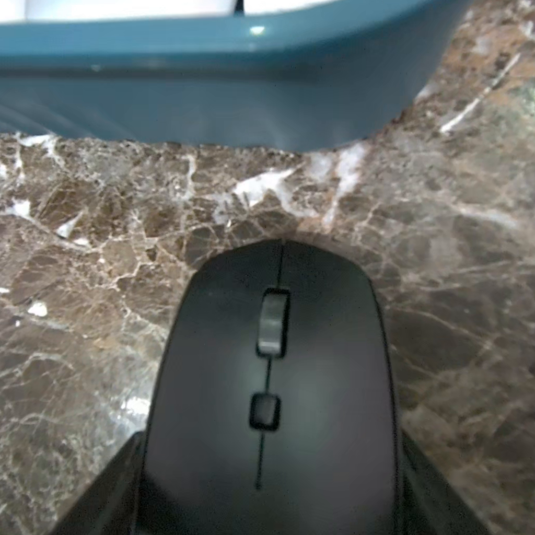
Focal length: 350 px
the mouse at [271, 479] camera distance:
6.6 centimeters
